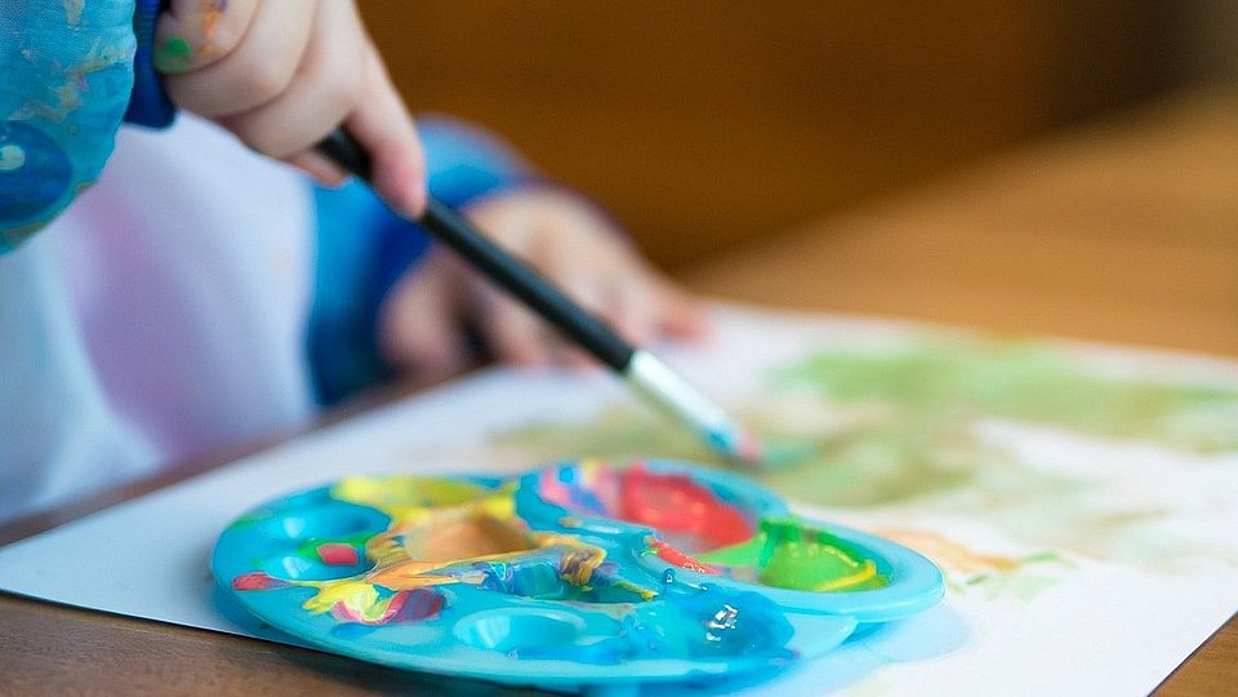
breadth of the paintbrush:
0.7 cm
